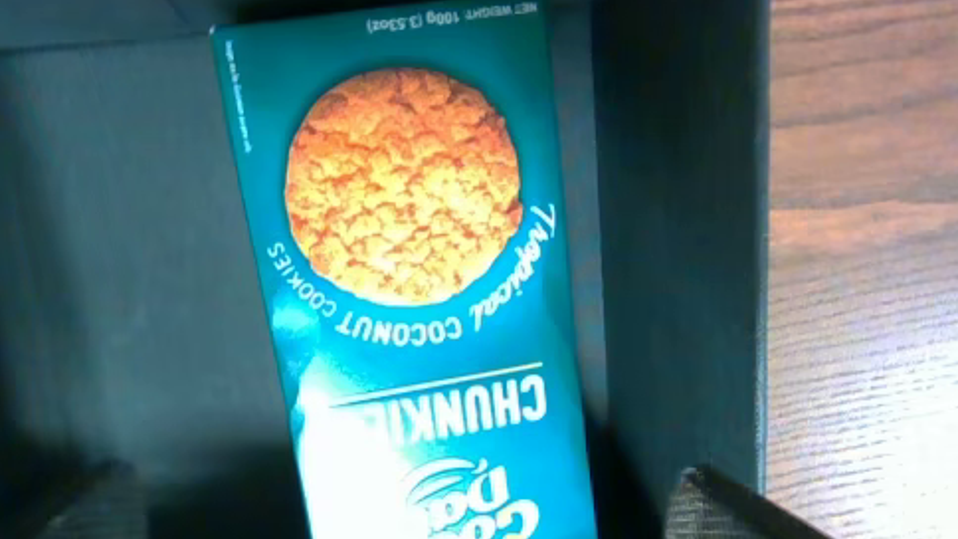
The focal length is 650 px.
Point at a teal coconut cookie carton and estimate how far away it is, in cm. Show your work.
Position in the image: (388, 102)
Edges: (272, 330), (569, 293)
Size in pixels = √((569 − 272)² + (330 − 293)²) = 299 px
Physical size ≈ 7.4 cm
Distance = focal length × physical size ÷ size in pixels = 650 × 7.4 ÷ 299 = 16.1 cm
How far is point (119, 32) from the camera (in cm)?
16.7
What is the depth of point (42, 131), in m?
0.180
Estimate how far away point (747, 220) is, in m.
0.140
